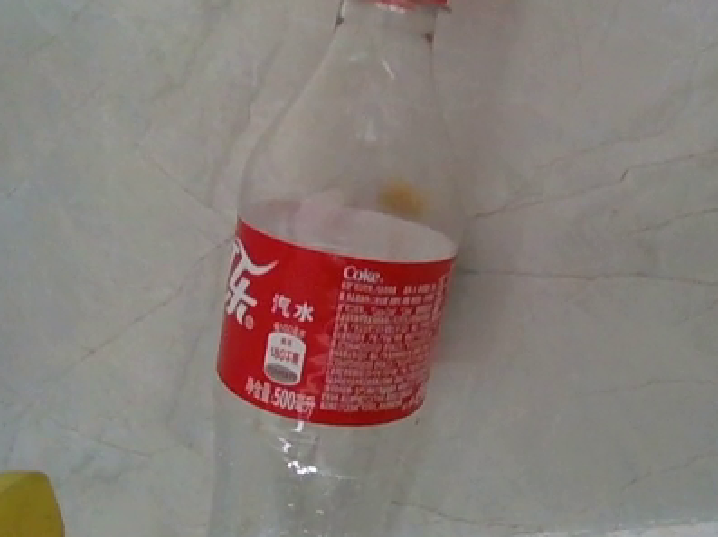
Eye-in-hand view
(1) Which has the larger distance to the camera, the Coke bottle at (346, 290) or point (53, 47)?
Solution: Point (53, 47).
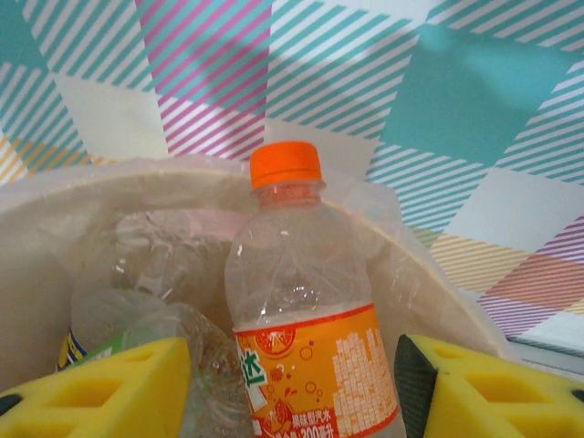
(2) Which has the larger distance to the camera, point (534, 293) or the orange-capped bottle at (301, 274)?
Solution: Point (534, 293).
